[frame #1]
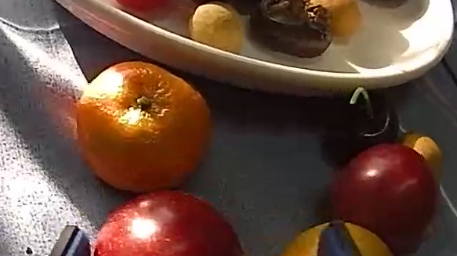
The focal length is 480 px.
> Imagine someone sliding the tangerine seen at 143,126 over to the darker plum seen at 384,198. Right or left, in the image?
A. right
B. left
A. right
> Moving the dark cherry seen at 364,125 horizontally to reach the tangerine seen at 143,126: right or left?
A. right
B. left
B. left
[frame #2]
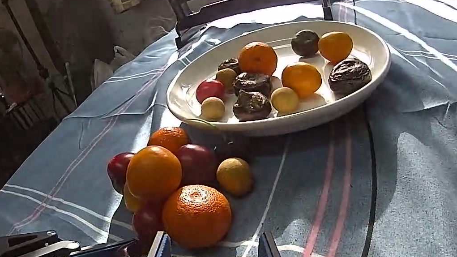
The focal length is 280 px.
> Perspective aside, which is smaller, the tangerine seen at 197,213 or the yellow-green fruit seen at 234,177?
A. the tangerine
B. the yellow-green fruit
B. the yellow-green fruit
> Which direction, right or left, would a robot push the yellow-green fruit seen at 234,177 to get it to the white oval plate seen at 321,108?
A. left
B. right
B. right
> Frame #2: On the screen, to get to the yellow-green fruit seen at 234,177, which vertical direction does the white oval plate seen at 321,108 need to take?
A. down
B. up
A. down
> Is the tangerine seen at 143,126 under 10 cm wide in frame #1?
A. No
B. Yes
B. Yes
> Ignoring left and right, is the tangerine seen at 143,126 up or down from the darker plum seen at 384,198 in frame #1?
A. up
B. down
A. up
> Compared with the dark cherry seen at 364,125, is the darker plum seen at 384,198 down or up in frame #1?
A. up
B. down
B. down
